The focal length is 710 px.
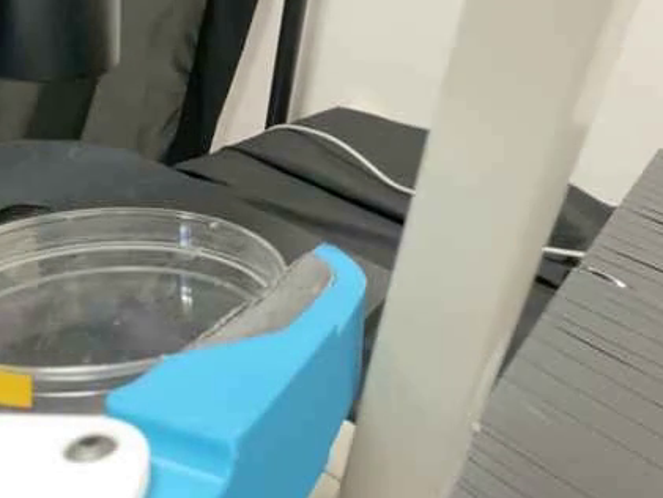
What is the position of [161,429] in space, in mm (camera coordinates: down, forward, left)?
(18, 73, 17)

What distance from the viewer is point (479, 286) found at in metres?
0.14

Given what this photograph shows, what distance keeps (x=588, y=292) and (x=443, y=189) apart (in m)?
0.25

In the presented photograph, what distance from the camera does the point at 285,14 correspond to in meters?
1.13

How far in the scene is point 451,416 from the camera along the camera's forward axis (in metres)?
0.15

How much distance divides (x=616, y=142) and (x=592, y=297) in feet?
2.27

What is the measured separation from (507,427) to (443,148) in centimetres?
16.2

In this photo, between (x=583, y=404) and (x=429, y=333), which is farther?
(x=583, y=404)

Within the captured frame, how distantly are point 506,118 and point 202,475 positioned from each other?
8.1 centimetres

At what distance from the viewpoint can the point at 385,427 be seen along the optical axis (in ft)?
0.54

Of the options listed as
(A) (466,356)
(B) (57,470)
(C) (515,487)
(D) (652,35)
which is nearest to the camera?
(B) (57,470)

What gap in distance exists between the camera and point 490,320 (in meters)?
0.14

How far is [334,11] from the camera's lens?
1111 millimetres

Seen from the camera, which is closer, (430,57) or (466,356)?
(466,356)

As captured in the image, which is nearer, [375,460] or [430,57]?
[375,460]

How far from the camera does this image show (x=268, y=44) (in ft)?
3.85

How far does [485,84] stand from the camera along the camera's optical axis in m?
0.12

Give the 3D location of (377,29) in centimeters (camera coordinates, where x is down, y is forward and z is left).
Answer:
(-34.2, 108.6, -7.1)

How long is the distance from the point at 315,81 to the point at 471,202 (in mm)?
1078

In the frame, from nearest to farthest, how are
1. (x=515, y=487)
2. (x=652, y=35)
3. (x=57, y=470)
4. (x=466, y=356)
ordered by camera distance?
(x=57, y=470), (x=466, y=356), (x=515, y=487), (x=652, y=35)

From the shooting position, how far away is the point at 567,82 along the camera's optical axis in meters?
0.12

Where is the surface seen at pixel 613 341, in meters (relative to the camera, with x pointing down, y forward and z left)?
(0.041, 0.328, -0.127)

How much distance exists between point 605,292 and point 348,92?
0.84m
